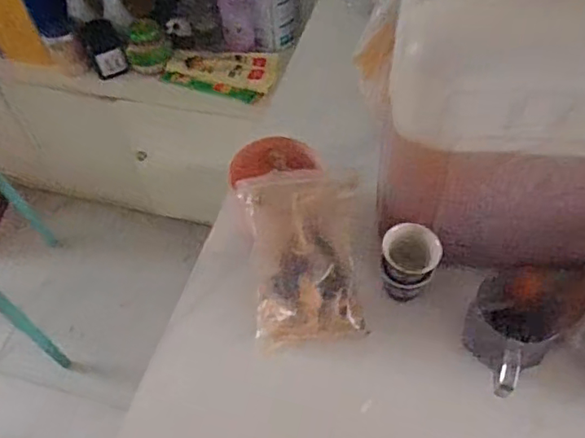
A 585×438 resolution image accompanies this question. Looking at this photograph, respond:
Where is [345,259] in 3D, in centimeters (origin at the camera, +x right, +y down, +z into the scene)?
(5.2, 3.9, 54.2)

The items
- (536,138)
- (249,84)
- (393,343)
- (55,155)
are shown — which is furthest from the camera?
(55,155)

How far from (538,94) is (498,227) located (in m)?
0.15

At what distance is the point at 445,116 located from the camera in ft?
1.48

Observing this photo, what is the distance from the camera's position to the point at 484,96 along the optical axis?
1.414ft

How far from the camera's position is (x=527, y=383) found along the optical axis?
20.08 inches

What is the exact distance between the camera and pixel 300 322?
1.774ft

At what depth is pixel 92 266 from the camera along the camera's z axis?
61.71 inches

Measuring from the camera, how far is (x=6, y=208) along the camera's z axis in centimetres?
152.1

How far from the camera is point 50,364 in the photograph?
1342 mm

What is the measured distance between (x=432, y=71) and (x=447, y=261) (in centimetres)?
20.3

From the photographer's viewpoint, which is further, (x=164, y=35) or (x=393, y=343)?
(x=164, y=35)

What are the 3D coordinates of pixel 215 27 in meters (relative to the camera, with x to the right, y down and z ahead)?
(-0.162, -0.403, 1.176)

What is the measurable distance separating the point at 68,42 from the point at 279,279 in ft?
2.92

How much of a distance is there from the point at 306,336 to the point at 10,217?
126.9 centimetres

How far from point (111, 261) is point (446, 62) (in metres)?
1.32

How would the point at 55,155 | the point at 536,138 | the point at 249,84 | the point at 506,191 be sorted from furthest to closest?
the point at 55,155, the point at 249,84, the point at 506,191, the point at 536,138

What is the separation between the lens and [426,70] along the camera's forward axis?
430mm

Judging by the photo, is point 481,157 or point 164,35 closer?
point 481,157

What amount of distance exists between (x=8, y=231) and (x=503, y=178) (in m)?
1.43

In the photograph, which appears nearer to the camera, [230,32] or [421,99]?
[421,99]

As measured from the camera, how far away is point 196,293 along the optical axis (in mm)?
601

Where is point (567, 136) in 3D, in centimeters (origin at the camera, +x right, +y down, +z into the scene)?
(21.3, -6.4, 43.4)
